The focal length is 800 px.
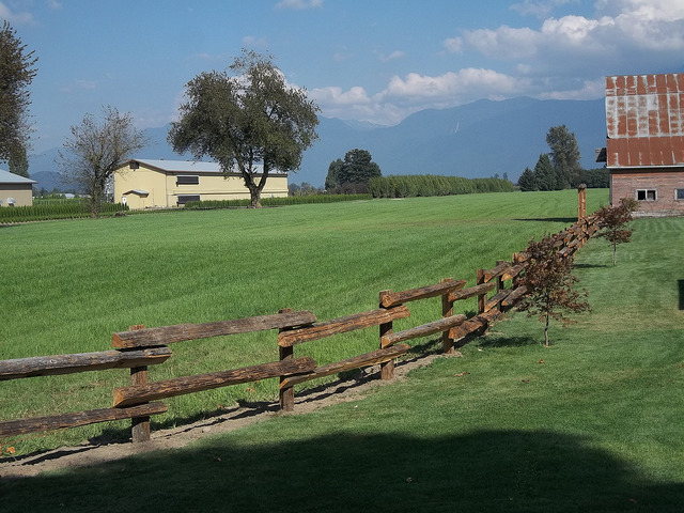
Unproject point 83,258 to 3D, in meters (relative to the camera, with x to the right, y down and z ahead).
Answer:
(-9.34, 0.06, 28.94)

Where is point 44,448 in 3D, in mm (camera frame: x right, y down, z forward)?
(-3305, 2130, 8875)

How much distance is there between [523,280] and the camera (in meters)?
14.4

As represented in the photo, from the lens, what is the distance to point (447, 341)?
43.1 feet

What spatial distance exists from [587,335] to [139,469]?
9.38 metres

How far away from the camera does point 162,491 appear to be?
6.35 metres

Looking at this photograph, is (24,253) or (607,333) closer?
(607,333)

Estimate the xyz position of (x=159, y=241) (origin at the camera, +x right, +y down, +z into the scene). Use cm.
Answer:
(-888, -76, 3897)

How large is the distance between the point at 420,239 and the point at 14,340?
22.9 meters

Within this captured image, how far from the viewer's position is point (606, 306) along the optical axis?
17344mm

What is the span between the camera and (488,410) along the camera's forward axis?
885 centimetres

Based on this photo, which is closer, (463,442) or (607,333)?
(463,442)

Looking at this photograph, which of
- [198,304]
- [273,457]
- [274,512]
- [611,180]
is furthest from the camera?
[611,180]

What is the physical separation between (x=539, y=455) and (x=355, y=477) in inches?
63.2

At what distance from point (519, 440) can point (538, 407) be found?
1597 mm

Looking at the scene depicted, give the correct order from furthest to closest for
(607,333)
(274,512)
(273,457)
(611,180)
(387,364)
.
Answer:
(611,180)
(607,333)
(387,364)
(273,457)
(274,512)

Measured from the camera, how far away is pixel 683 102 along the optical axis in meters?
51.2

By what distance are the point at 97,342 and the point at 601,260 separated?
58.8 feet

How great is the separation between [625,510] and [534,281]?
26.8ft

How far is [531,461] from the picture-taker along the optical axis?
22.0ft

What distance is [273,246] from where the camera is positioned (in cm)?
3422

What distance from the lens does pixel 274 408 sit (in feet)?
33.2

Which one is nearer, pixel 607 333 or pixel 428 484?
pixel 428 484
